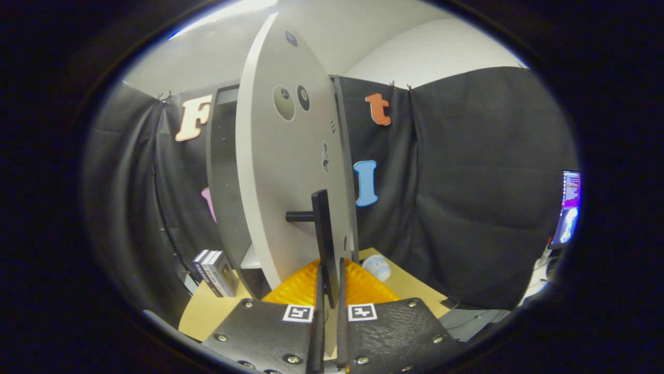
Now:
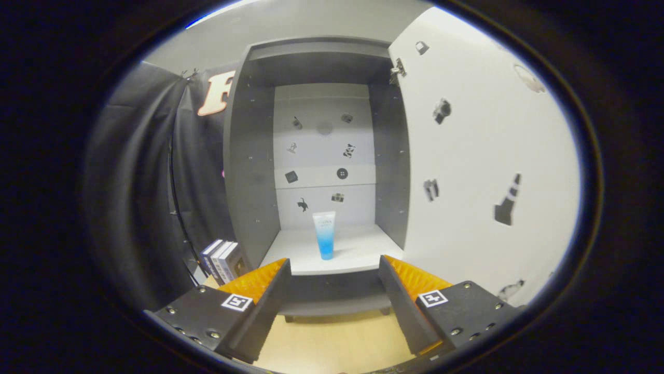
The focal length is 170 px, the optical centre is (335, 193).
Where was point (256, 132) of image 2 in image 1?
[228, 162]
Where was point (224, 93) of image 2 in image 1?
[197, 120]
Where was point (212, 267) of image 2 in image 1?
[203, 273]
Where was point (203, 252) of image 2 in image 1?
[194, 260]
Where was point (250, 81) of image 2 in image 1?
[220, 121]
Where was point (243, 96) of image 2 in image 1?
[216, 136]
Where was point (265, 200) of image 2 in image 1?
[240, 214]
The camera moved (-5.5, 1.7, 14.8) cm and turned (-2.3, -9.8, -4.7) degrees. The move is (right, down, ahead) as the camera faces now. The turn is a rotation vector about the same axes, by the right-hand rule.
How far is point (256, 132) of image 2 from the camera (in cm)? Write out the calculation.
In image 1: (228, 162)
Lens distortion: too large to triangulate
Depth by eye ≈ 38.6 cm
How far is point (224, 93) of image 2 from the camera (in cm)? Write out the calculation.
In image 1: (197, 120)
Lens distortion: too large to triangulate
Depth by eye ≈ 54.6 cm
